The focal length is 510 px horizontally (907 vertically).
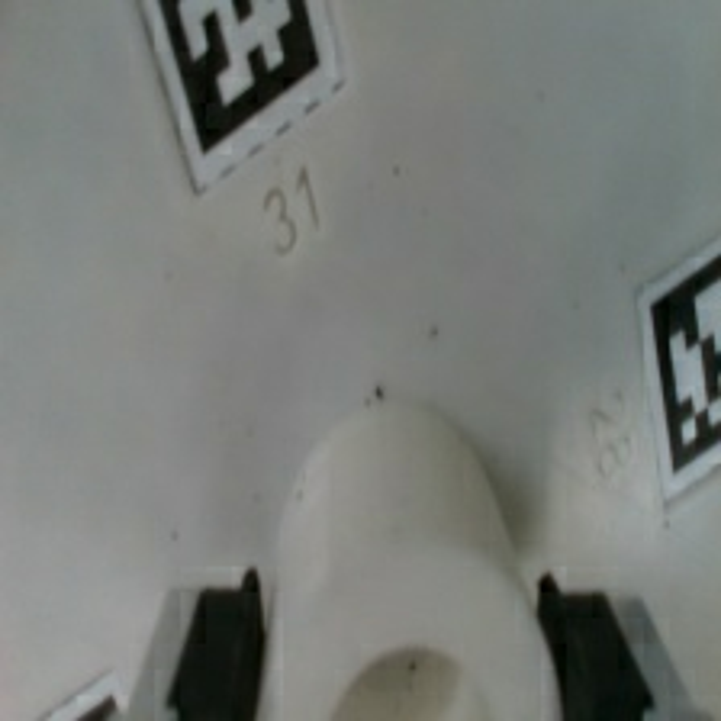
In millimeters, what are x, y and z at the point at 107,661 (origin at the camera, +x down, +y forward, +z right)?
(32, 96, -48)

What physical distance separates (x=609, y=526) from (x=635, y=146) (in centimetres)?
4.0

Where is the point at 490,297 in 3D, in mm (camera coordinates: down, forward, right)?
(-6, 88, 22)

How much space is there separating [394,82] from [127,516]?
0.207ft

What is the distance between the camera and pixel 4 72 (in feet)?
0.253

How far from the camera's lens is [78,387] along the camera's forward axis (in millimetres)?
86

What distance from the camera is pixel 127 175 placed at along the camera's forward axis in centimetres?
8.1

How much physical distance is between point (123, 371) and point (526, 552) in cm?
7.5

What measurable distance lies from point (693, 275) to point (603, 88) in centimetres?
2.6

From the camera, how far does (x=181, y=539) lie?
92 mm

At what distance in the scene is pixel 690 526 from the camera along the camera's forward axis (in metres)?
0.099

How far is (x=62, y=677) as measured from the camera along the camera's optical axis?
96mm

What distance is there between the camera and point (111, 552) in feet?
0.302

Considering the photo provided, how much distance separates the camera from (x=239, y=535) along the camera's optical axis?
9.3 cm

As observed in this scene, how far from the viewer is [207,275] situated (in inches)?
3.33

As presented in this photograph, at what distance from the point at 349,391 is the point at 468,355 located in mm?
21

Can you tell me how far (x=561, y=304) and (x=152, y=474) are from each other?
0.074m

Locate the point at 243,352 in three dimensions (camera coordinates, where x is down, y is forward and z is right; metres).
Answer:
(0.000, 0.087, -0.021)
